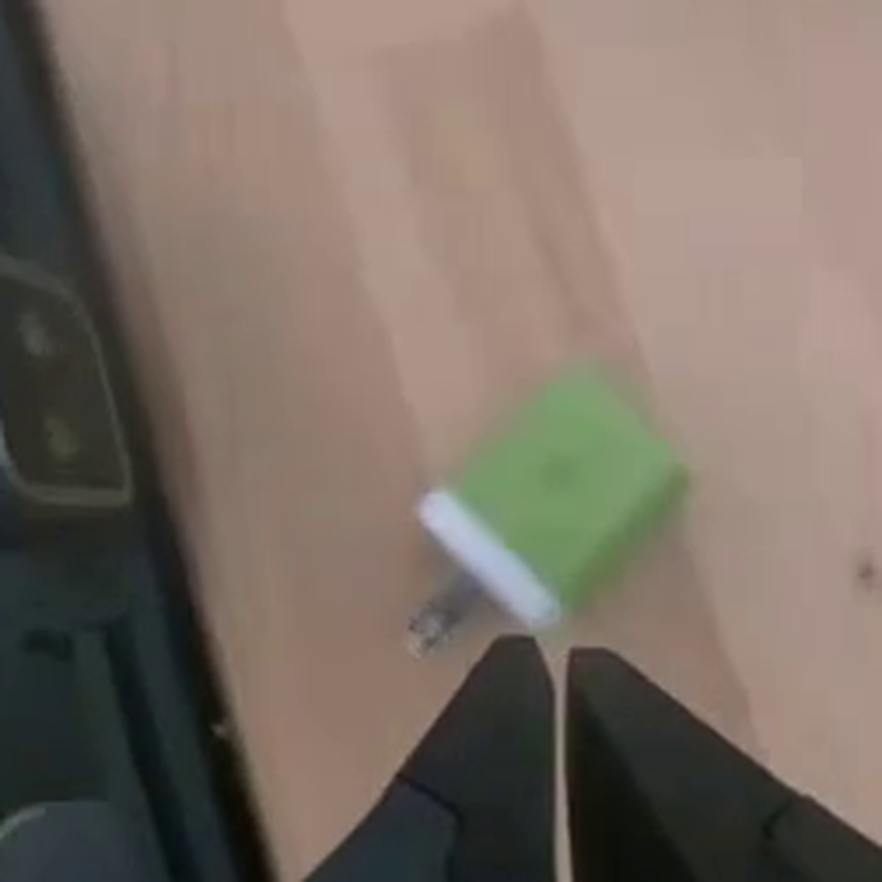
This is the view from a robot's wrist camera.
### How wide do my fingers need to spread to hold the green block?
Roughly 38 mm.

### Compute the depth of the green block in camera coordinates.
It's 185 mm away.

